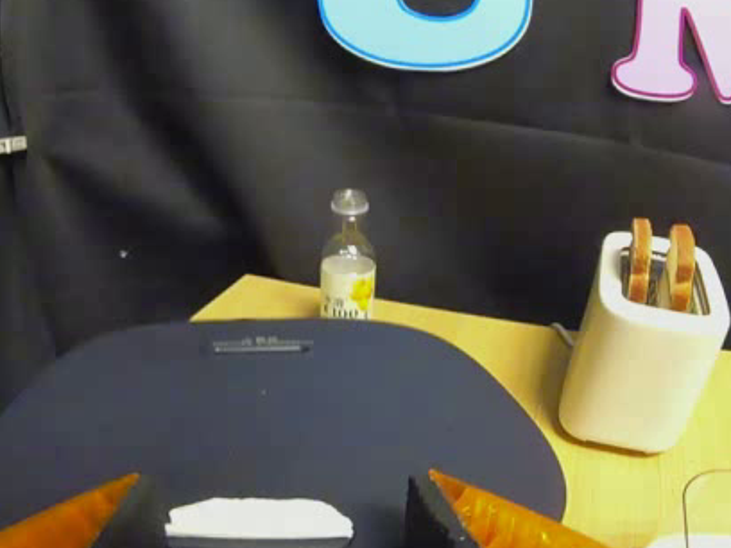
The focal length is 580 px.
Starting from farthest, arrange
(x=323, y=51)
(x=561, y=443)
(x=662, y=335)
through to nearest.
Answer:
(x=323, y=51) → (x=561, y=443) → (x=662, y=335)

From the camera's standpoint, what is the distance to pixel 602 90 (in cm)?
65.3

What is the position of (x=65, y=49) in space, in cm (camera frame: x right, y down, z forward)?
(-48.2, -41.9, 77.5)

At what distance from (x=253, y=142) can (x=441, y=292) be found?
361mm

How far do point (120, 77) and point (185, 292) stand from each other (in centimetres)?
41.9

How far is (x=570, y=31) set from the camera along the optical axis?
636 mm

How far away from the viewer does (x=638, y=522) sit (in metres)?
0.404

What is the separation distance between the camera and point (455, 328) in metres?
0.711

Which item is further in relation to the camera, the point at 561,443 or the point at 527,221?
the point at 527,221

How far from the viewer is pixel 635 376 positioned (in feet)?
1.491

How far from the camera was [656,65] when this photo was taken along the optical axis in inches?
24.42

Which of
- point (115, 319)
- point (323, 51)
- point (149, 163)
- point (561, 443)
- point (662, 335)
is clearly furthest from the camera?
point (115, 319)

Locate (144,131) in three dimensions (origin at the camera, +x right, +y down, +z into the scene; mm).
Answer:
(-342, -252, 818)

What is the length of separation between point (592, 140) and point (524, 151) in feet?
0.304

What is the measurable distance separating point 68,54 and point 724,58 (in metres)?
0.980

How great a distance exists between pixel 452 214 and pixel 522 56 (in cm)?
25.6

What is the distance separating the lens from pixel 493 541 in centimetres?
11.2

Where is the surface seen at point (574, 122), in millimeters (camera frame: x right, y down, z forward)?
(273, -214, 678)

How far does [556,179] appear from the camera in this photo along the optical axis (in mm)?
710

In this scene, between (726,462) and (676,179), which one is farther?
(676,179)

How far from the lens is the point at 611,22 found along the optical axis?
0.617 m

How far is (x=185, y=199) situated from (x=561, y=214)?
0.556 metres

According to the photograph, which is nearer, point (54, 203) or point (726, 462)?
point (726, 462)
